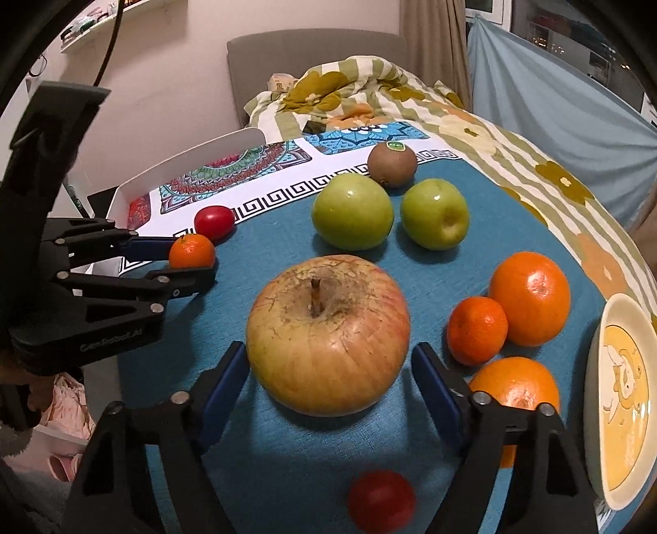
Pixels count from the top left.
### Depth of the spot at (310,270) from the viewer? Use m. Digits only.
0.106

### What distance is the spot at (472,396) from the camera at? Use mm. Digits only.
69

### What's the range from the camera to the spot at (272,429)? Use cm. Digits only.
11.5

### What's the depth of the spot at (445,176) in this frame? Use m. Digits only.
0.250

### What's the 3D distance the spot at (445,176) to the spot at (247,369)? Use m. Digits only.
0.276

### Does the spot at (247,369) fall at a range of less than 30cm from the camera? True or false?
True.

